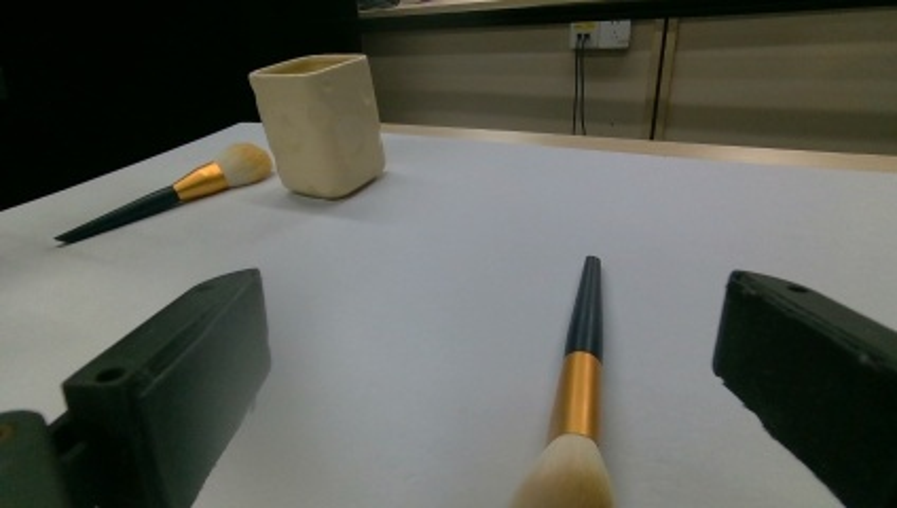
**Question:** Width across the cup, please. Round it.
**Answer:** 10 centimetres.

